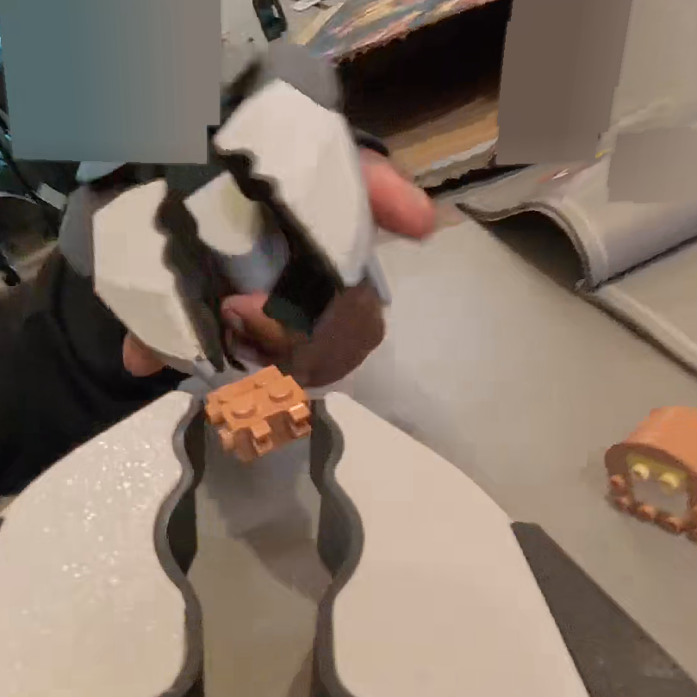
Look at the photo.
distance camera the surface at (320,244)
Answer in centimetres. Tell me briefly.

The z-distance from the camera to the surface at (320,244) is 15.5 centimetres.

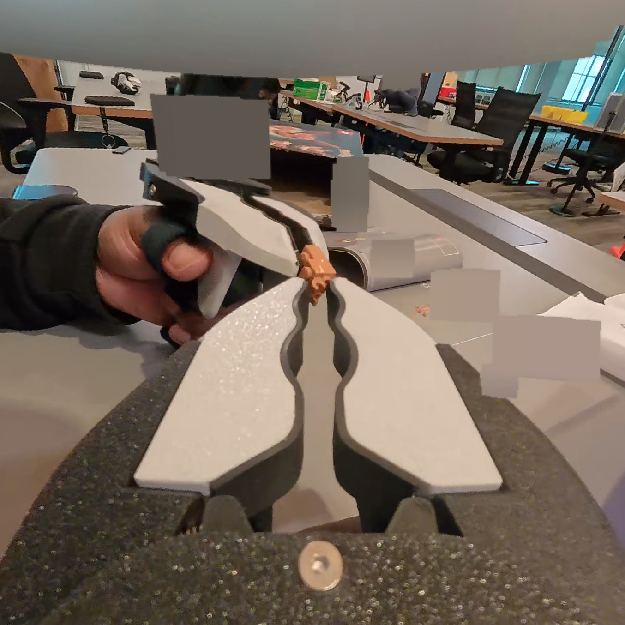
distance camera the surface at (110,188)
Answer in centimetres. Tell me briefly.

The z-distance from the camera to the surface at (110,188) is 53.9 centimetres.

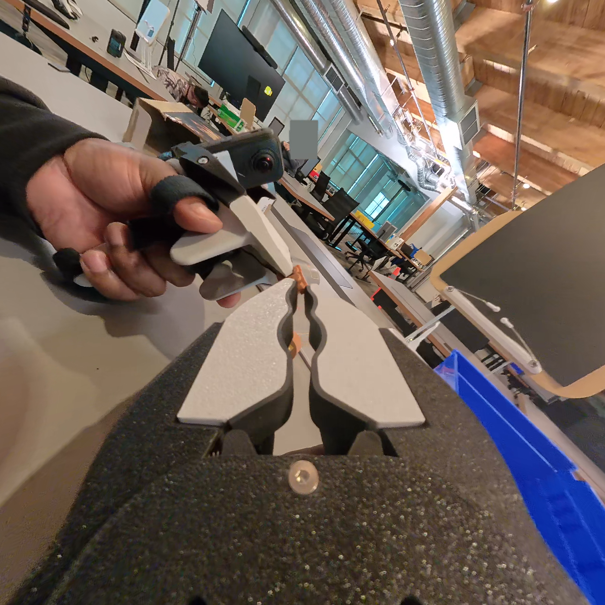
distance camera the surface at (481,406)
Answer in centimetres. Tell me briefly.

The z-distance from the camera to the surface at (481,406) is 39.4 centimetres.

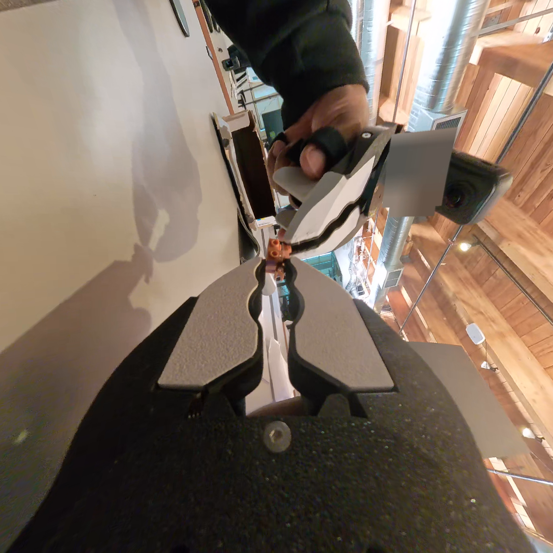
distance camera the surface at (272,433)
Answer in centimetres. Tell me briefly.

The z-distance from the camera to the surface at (272,433) is 5.2 centimetres.

